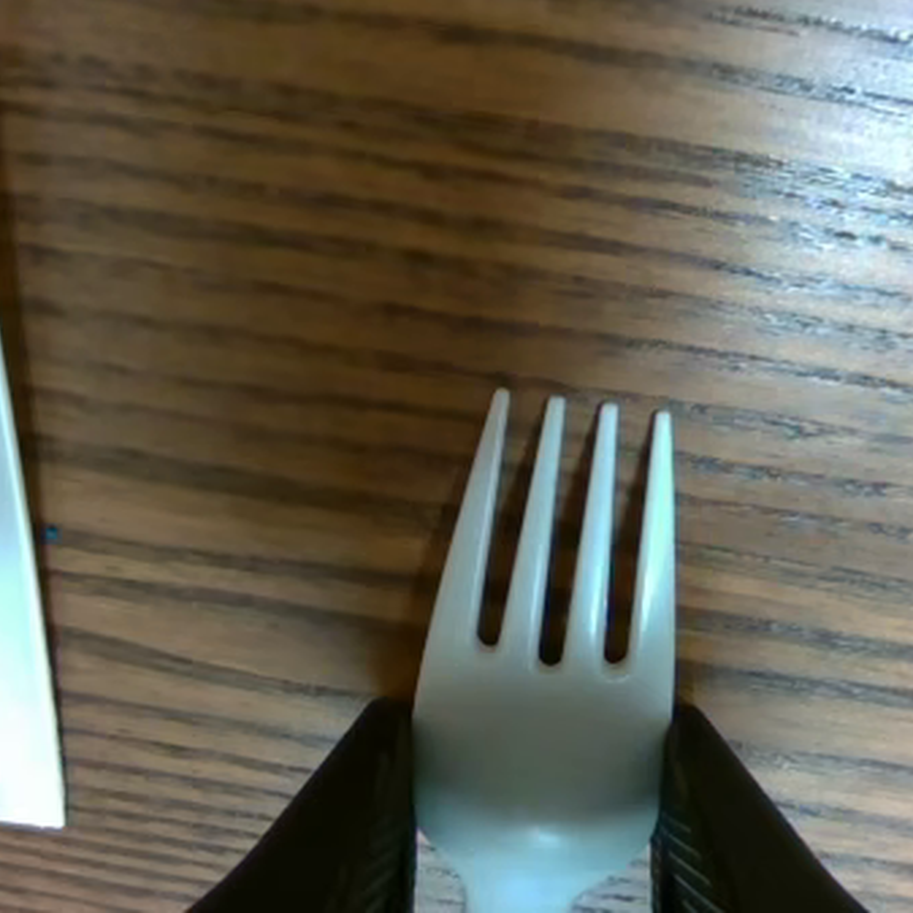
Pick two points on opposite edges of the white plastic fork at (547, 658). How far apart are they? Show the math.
Physical size ~ 2.5 cm
Edge pixels: (426, 643), (673, 675)
Size in pixels = sqrt((673 - 426)**2 + (675 - 643)**2) = 249 px
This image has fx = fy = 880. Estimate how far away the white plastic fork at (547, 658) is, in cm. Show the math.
Distance from the camera = focal length * physical size / size in pixels = 880 * 2.5 / 249 = 8.8 cm
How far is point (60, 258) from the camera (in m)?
0.086
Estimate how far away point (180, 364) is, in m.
0.089
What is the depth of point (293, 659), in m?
0.098
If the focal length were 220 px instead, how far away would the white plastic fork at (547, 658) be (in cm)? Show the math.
Distance from the camera = focal length * physical size / size in pixels = 220 * 2.5 / 249 = 2.2 cm
